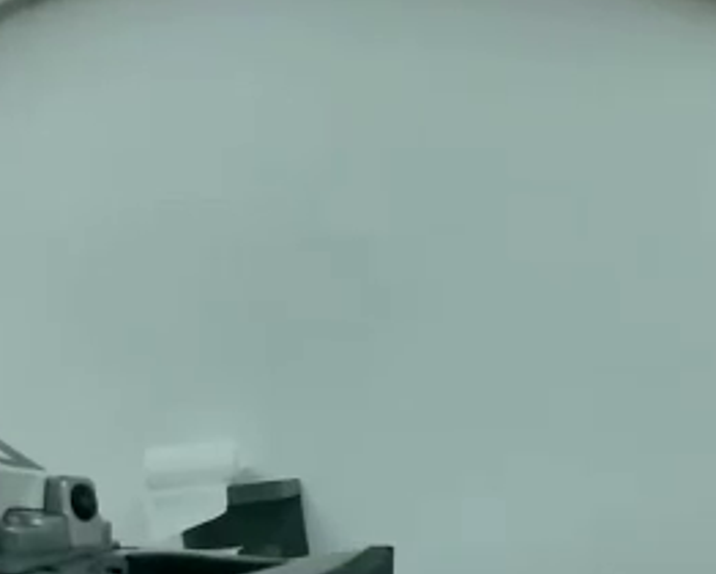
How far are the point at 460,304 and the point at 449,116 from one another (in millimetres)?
381

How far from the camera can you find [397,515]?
48.4 centimetres

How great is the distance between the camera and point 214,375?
23.58 inches

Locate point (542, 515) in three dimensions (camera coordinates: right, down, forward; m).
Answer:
(0.218, 0.299, 0.447)

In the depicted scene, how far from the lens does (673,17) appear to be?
91.6 centimetres

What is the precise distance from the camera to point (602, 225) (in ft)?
2.031

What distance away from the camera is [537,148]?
0.702m

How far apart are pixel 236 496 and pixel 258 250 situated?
1.169ft

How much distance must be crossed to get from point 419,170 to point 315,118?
22.2cm

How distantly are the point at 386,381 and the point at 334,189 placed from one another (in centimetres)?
32.2

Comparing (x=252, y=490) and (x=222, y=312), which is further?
(x=222, y=312)

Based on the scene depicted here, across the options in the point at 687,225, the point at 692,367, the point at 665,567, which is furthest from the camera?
the point at 687,225

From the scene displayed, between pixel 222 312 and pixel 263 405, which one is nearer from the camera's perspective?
pixel 263 405

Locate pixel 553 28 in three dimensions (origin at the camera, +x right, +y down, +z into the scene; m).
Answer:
(0.407, -0.653, 0.873)

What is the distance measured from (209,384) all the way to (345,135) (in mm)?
453

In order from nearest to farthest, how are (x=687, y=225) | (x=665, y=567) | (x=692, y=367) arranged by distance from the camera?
(x=665, y=567) < (x=692, y=367) < (x=687, y=225)

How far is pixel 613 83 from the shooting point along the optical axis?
2.554 feet

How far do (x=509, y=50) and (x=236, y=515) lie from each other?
97.1cm

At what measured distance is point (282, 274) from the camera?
2.127ft

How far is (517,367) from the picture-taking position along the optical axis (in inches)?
21.18

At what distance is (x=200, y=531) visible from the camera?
0.432 metres

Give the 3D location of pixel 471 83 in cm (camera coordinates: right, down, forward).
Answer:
(19.5, -41.2, 79.0)

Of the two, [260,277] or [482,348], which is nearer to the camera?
[482,348]
